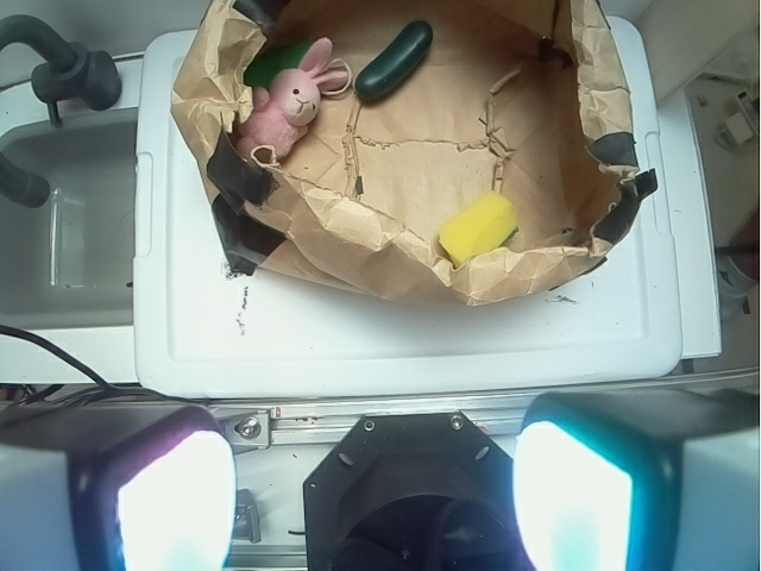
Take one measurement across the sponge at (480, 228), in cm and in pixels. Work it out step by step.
Real size ≈ 5.4 cm
Opposite edges: (446, 251), (513, 206)
Size in pixels = √((513 − 446)² + (251 − 206)²) = 81 px
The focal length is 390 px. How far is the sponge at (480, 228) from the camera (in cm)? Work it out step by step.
Distance from the camera = focal length × real size / size in pixels = 390 × 5.4 / 81 = 26.0 cm
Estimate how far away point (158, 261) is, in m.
0.286
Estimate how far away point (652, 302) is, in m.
0.278
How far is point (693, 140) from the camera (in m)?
0.290
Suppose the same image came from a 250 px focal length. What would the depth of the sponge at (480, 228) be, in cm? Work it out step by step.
Distance from the camera = focal length × real size / size in pixels = 250 × 5.4 / 81 = 16.7 cm
